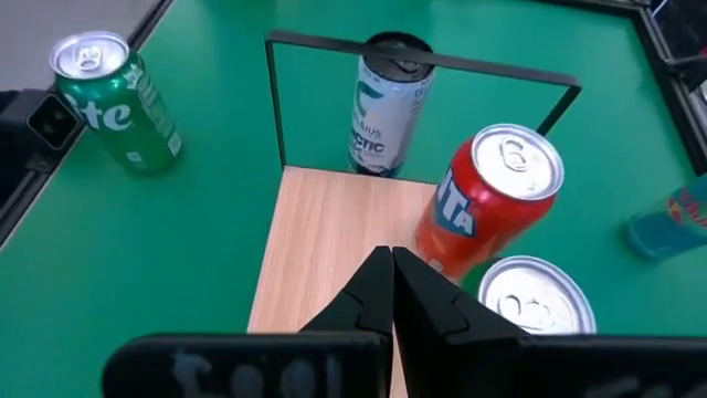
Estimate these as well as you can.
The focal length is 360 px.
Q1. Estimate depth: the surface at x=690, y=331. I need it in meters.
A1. 0.330 meters, roughly.

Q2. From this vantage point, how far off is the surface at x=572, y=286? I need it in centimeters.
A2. Around 16.8 centimeters.

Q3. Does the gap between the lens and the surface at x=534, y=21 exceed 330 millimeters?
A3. yes

